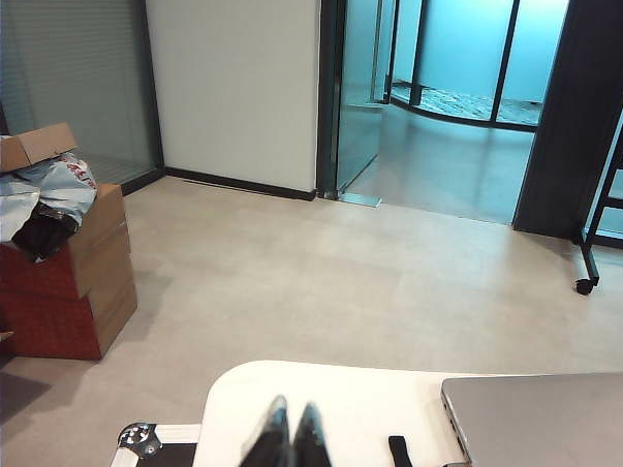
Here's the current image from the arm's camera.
(1) Operator question: is the strap at pixel column 402, row 458 to the gripper's left in this view?
Solution: Nope
(2) Approach-axis distance from fingertips to the strap at pixel column 402, row 458, please.
Solution: The approach-axis offset between the TCP and the strap at pixel column 402, row 458 is 17.0 cm.
(3) Looking at the wrist camera feed, what's the up/down separation between the strap at pixel column 402, row 458 and the gripper's pointing line?
Solution: Looking through the wrist camera, the vertical separation between the gripper's forward line and the strap at pixel column 402, row 458 is 24.5 cm down.
